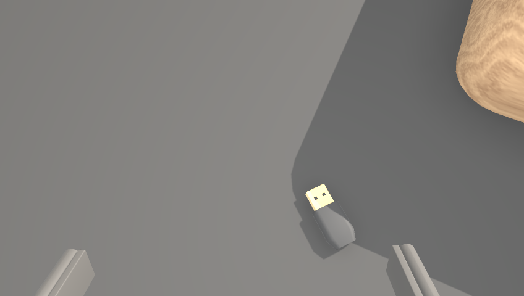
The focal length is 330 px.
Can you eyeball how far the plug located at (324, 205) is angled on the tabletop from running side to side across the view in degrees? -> Approx. 65°.
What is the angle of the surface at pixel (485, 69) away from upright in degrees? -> Approx. 0°.
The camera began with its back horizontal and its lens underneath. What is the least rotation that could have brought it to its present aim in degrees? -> Approx. 23°.
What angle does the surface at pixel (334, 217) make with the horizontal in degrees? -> Approx. 0°.
